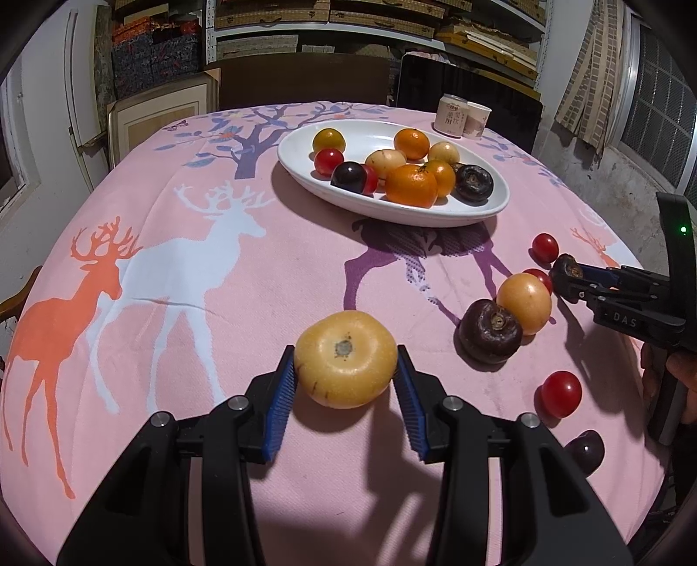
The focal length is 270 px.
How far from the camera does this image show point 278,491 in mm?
88

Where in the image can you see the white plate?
[301,168]

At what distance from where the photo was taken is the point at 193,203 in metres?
0.218

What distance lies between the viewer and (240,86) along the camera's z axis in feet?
3.058

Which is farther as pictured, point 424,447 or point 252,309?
point 252,309

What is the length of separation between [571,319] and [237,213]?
1.045 ft

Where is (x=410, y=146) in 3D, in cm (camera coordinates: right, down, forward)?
(8.2, -17.7, 29.6)

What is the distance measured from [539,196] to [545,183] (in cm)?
9.6

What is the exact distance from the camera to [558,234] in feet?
0.875

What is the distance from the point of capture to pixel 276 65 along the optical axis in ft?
2.981

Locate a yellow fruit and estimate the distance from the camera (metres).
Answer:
(345, 358), 0.099 metres

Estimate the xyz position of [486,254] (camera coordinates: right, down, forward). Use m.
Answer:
(0.128, -0.029, 0.216)

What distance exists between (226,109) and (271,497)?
1.415 m

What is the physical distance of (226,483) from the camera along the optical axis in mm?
44

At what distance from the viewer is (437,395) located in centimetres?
8.3

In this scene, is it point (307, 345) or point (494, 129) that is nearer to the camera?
point (307, 345)

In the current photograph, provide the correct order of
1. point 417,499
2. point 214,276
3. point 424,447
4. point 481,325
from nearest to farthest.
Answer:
point 424,447 → point 417,499 → point 481,325 → point 214,276

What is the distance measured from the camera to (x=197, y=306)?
14.5cm

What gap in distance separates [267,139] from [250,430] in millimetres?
384
